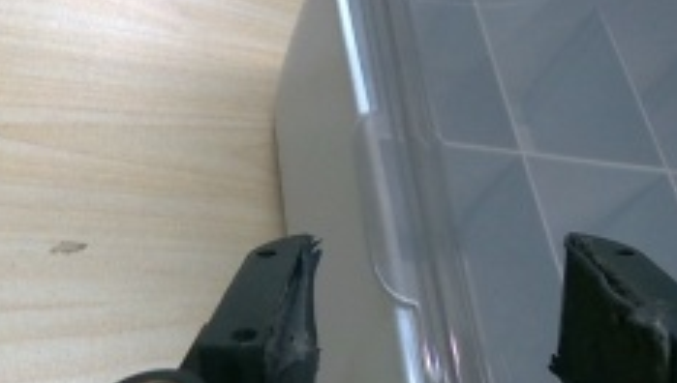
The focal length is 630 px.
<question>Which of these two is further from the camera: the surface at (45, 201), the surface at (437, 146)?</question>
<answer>the surface at (45, 201)</answer>
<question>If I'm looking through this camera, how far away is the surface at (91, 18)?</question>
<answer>about 22.2 cm</answer>
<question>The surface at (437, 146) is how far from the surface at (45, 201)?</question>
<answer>about 11.6 cm</answer>
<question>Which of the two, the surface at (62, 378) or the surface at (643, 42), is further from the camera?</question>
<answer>the surface at (643, 42)</answer>
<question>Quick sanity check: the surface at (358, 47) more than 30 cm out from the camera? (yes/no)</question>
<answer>no</answer>
